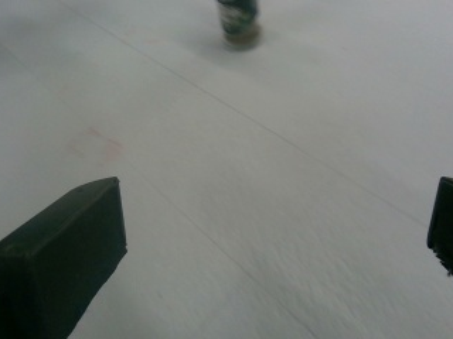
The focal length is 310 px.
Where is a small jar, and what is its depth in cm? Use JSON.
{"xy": [235, 28], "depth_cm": 28.2}
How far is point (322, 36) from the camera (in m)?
0.299
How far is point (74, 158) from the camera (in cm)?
25.6
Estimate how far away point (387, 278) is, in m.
0.175
